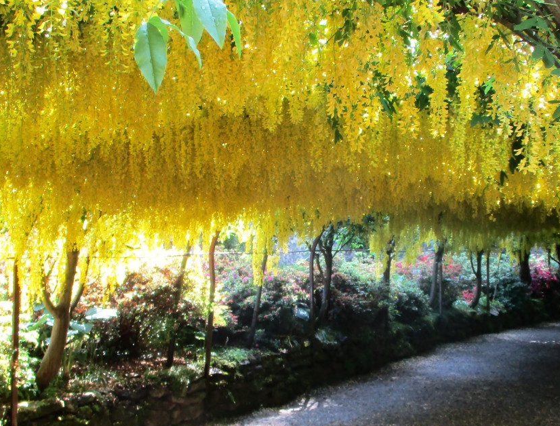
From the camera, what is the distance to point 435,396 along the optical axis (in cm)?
584

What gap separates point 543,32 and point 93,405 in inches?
162

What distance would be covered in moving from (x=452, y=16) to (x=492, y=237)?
24.3ft

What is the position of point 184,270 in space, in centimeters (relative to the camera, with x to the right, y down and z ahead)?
(-105, 63, 603)

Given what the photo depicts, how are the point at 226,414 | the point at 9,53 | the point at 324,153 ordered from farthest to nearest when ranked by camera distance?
the point at 226,414 > the point at 324,153 > the point at 9,53

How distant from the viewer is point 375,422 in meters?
4.96

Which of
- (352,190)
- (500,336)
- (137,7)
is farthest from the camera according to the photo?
(500,336)

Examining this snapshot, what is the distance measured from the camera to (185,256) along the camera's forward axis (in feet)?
18.3

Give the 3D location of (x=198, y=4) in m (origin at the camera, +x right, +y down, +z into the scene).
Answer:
(-0.07, -0.18, 0.49)

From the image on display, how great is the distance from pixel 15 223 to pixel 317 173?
186 cm

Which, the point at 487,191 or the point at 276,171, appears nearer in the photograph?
the point at 276,171

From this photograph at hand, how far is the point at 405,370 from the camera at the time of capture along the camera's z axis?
7.11 meters

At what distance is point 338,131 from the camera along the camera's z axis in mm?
2859

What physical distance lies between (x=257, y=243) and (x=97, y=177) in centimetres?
195

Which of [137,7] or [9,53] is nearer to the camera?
[137,7]

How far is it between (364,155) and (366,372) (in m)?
4.37

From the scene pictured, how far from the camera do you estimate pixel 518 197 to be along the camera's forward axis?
4838mm

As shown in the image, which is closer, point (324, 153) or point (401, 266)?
point (324, 153)

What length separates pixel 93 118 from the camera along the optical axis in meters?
2.16

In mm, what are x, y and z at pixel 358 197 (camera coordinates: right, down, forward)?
(620, -123, 4366)

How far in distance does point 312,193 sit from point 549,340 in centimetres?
717

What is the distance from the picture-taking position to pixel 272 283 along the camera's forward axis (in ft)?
23.8

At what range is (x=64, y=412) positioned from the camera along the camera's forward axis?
4.23 metres
